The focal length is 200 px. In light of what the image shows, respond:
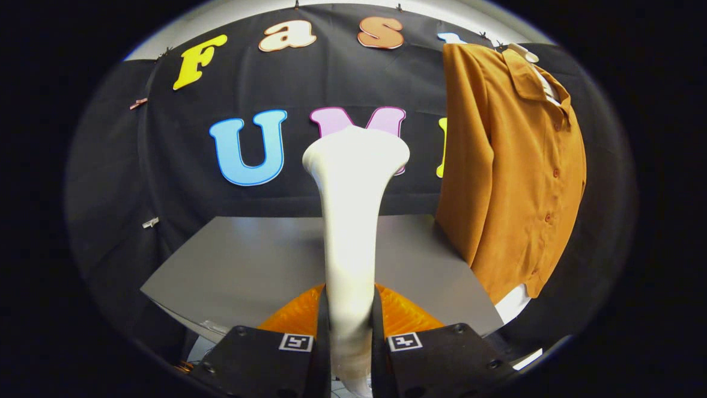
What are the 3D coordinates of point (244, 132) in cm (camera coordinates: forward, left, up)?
(61.2, 40.4, 28.6)

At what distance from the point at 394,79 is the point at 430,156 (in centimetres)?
39.5

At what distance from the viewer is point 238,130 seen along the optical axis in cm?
60.3

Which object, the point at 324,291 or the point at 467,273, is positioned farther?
the point at 467,273

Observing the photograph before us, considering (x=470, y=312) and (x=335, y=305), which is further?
(x=470, y=312)

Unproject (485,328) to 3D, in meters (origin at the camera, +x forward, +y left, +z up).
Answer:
(0.133, -0.151, -0.166)

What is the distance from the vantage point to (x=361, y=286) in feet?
0.36

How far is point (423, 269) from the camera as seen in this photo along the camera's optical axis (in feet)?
0.84

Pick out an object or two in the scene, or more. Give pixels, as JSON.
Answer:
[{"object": "black wall cloth", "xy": [161, 178]}]

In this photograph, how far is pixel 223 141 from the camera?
1.974 ft

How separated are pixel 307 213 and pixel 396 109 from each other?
580 millimetres

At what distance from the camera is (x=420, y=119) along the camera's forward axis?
700mm

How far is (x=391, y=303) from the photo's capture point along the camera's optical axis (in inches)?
4.18

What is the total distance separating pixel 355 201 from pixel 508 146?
9.61 inches

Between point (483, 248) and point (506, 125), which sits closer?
point (506, 125)

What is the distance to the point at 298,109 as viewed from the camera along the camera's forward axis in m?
0.62

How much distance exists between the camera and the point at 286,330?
72mm

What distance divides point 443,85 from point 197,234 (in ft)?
3.40
